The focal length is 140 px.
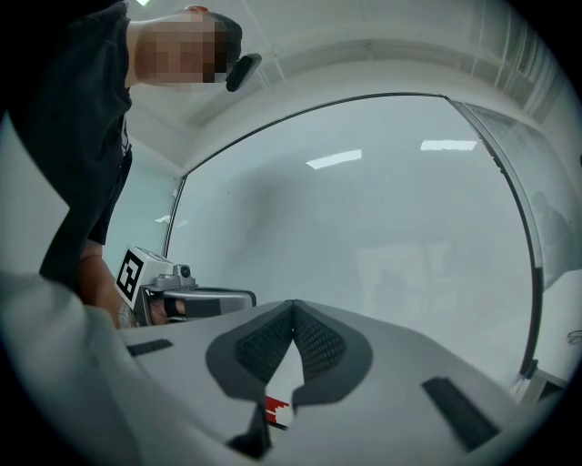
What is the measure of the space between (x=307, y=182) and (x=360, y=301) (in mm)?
253

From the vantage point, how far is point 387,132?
0.791ft

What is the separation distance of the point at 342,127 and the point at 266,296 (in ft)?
1.435

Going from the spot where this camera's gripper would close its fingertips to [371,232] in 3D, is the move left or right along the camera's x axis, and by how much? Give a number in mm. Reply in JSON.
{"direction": "right", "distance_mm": 141}

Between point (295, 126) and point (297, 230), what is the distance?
0.333 m

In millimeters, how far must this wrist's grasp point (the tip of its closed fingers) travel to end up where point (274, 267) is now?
168

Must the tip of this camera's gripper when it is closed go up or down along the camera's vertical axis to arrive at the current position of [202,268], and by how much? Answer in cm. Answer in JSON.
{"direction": "down", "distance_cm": 5.6}

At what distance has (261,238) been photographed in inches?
11.80

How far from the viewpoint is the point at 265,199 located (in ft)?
1.061

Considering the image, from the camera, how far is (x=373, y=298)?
0.189m

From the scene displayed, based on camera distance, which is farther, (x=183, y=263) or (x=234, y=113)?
(x=234, y=113)

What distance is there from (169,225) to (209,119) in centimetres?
179.4

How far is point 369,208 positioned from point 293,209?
15.0 cm

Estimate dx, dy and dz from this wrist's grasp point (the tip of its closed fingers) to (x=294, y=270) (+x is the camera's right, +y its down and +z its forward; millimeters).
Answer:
(10, 20, 147)

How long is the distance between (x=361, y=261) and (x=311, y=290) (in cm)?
10.0

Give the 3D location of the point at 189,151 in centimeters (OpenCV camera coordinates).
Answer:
(-155.5, -121.3, 160.2)

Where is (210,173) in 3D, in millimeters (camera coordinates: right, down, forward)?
(-334, -238, 484)

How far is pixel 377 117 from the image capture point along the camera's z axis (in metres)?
0.259

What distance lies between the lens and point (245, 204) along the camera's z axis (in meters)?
0.349

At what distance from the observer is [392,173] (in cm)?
22.1

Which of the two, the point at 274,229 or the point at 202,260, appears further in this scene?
the point at 202,260

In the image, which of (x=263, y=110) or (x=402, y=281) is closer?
(x=402, y=281)

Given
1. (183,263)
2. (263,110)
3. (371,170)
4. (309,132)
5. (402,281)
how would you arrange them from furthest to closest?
(263,110)
(183,263)
(309,132)
(371,170)
(402,281)

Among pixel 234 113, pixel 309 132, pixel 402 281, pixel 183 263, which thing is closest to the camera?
pixel 402 281

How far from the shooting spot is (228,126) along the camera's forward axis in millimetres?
1293

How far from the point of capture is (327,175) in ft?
0.903

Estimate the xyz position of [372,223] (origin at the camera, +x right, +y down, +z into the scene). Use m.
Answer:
(0.138, -0.015, 0.219)
